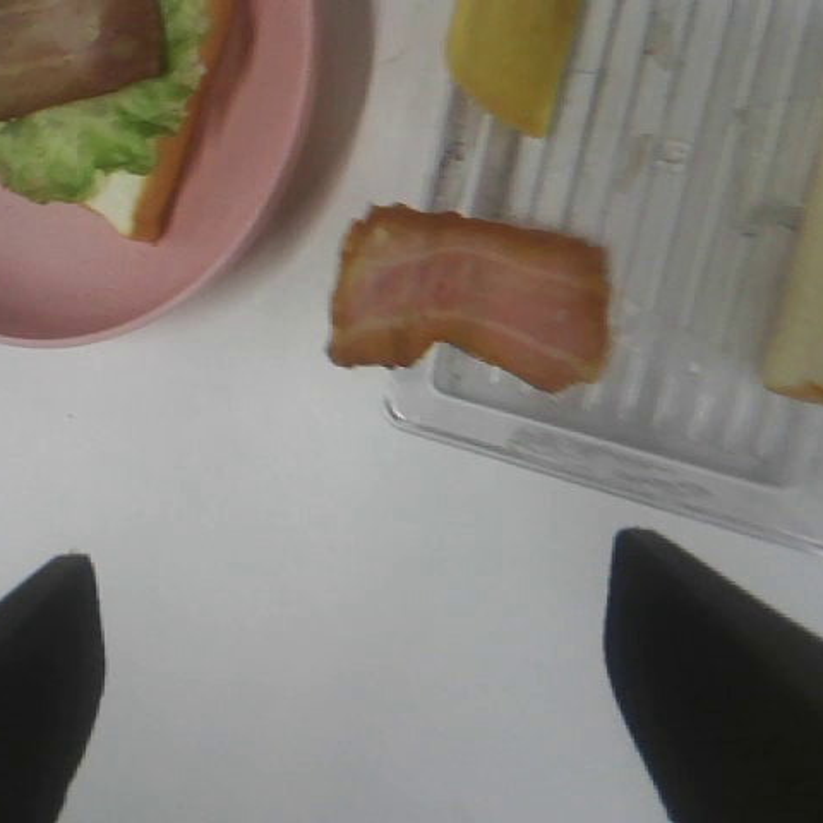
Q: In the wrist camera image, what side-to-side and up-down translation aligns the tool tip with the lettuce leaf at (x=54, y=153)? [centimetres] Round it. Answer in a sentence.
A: Adjust 9 centimetres to the left and 4 centimetres up.
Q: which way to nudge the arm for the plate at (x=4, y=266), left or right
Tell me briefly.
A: From what I can see, left.
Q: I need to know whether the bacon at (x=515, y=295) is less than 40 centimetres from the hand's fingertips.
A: Yes
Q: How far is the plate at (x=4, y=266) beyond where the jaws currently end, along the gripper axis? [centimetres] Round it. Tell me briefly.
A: Around 22 centimetres forward.
